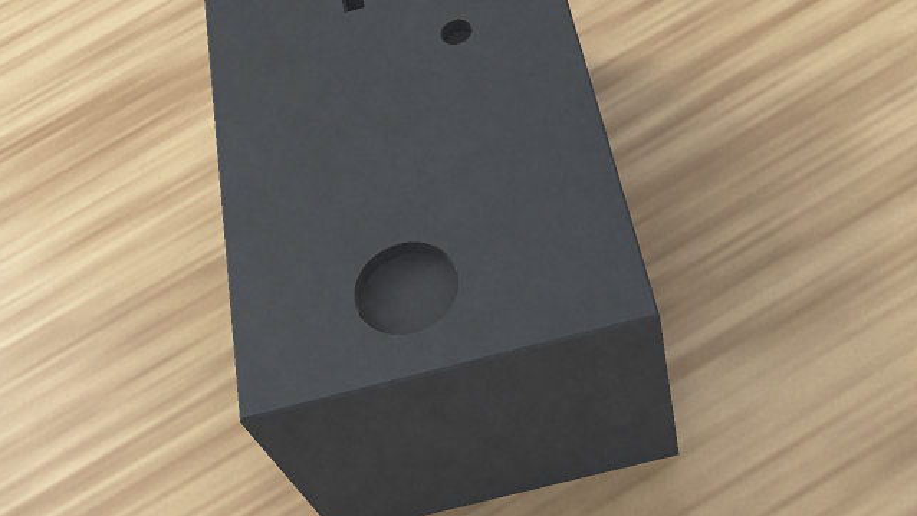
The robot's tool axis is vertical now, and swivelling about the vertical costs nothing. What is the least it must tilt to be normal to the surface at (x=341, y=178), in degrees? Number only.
0
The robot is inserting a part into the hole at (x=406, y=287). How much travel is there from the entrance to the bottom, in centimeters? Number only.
0.4
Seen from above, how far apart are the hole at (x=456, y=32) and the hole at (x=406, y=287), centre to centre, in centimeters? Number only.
6.0
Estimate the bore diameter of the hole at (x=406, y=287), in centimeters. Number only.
1.9
